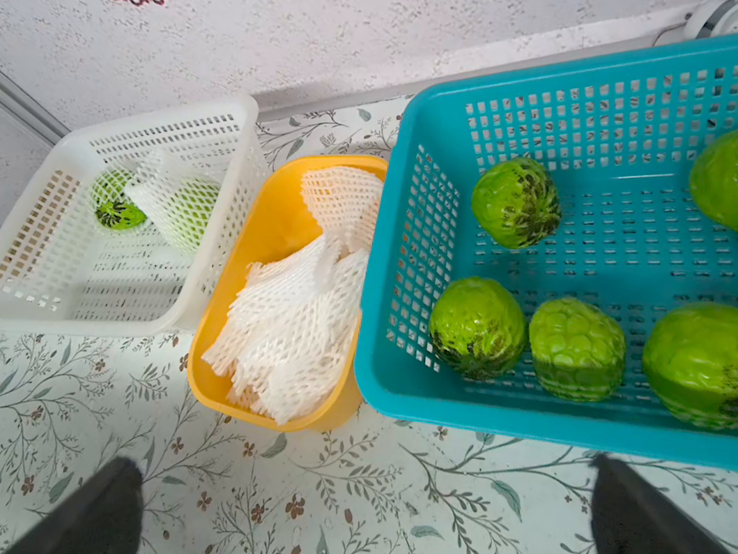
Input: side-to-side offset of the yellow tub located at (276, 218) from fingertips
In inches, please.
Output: 4.1 inches to the left
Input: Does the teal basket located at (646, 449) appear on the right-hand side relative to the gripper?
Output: yes
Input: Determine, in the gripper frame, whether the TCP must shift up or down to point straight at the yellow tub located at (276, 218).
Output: down
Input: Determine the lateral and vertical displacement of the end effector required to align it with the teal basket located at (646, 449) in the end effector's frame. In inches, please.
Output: 4.5 inches to the right / 3.1 inches down
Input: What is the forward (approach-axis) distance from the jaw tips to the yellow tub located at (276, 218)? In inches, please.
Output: approx. 15.5 inches
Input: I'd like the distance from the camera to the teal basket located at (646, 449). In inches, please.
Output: approx. 7.7 inches
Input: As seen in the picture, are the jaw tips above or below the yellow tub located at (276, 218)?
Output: below
